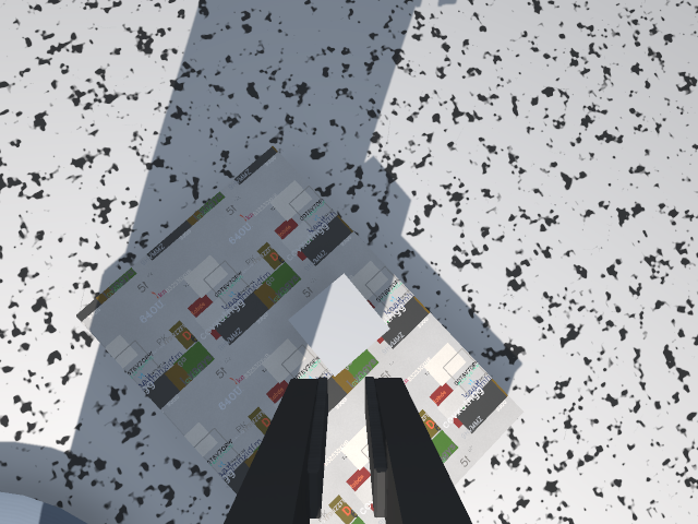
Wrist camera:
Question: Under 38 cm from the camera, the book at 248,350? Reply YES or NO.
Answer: YES

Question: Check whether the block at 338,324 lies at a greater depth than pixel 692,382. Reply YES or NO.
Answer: NO

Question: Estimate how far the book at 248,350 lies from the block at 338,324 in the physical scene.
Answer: Roughly 61 mm.

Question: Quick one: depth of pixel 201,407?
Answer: 215 mm or so.

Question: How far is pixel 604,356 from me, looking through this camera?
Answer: About 250 mm.

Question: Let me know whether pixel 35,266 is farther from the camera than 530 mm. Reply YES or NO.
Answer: NO

